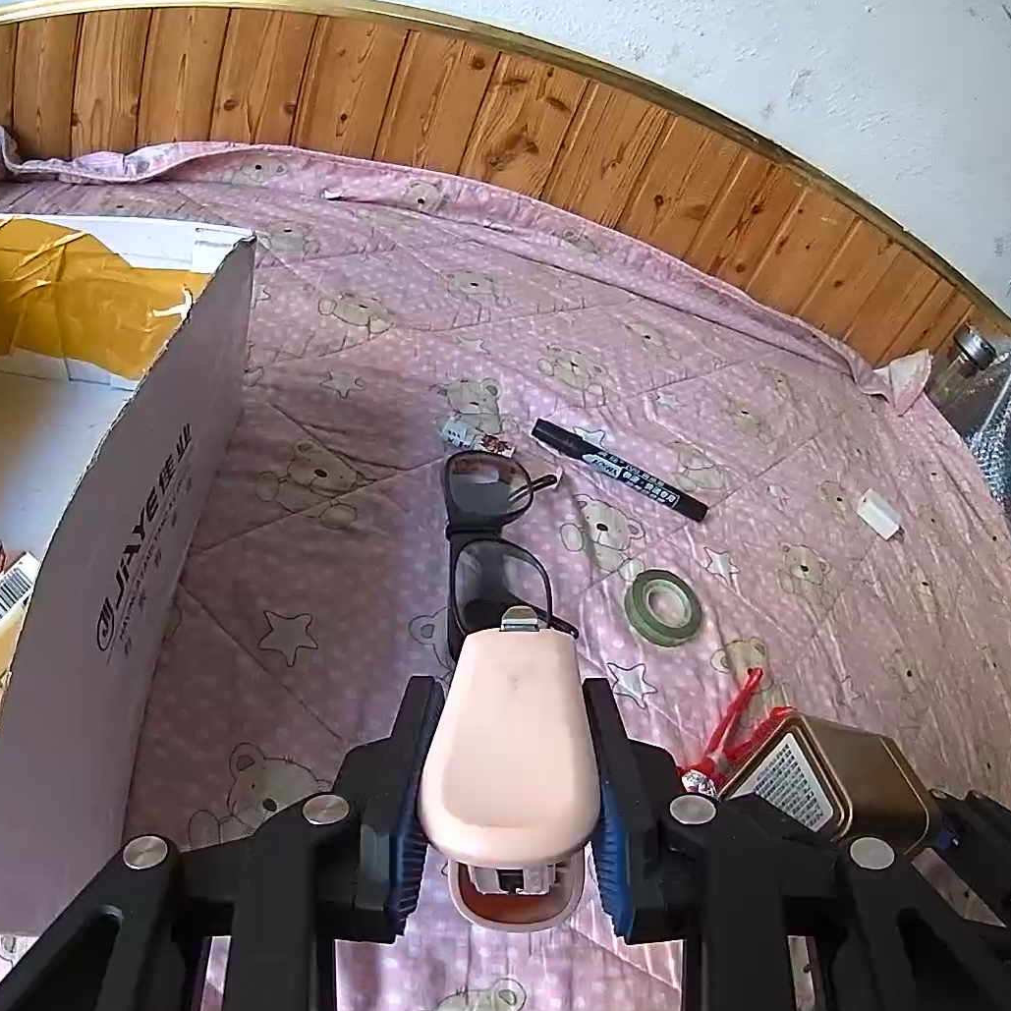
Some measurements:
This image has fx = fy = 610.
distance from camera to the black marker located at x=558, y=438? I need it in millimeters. 401 millimeters.
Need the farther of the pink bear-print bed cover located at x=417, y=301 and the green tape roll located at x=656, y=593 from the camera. Farther: the pink bear-print bed cover
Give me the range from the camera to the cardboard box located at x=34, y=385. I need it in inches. Roughly 11.4 inches.
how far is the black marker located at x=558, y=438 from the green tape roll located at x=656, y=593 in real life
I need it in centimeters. I'd say 12.4 centimeters.
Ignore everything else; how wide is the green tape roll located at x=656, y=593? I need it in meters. Just about 0.048 meters.
